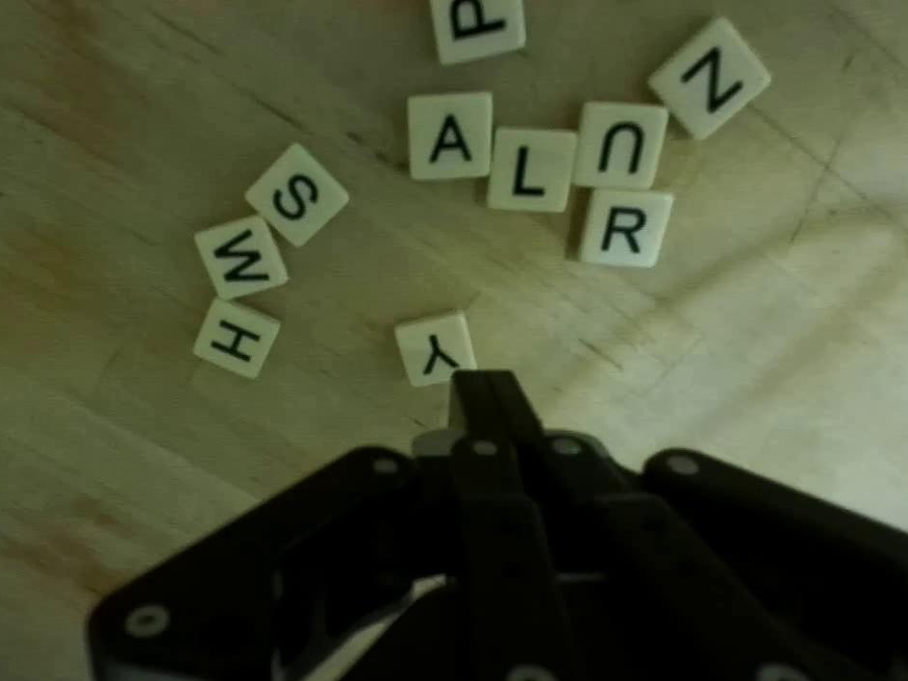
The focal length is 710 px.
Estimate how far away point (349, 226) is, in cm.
17.7
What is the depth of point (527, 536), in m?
0.096
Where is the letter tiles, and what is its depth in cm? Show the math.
Location: (533, 170)
Opposite edges: (526, 211), (537, 129)
Size in the image = √((537 − 526)² + (211 − 129)²) = 83 px
Actual size ≈ 1.9 cm
Depth = focal length × actual size / size in the image = 710 × 1.9 / 83 = 16.3 cm
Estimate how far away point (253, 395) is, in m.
0.202
